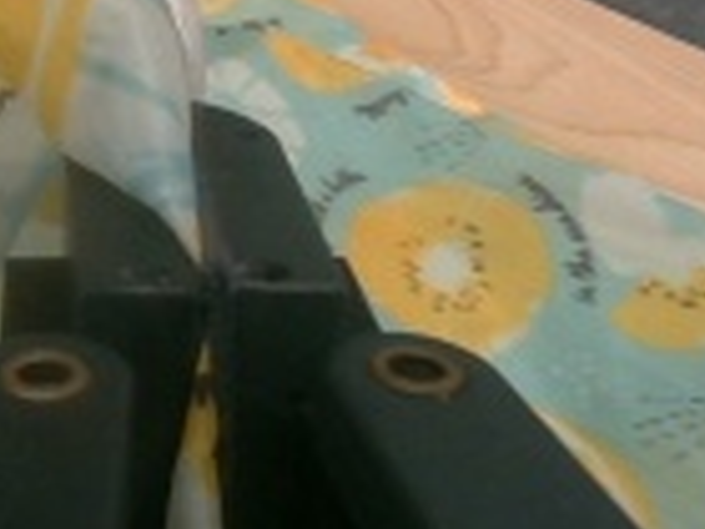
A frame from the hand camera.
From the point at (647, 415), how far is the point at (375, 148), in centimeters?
8.9 centimeters
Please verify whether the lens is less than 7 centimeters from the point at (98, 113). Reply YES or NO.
NO
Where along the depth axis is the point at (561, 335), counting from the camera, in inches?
11.0 inches
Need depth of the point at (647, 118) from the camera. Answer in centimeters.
35.9 centimeters
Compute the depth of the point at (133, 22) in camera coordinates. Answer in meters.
0.105 meters
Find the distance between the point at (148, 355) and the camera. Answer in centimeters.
8.2 centimeters
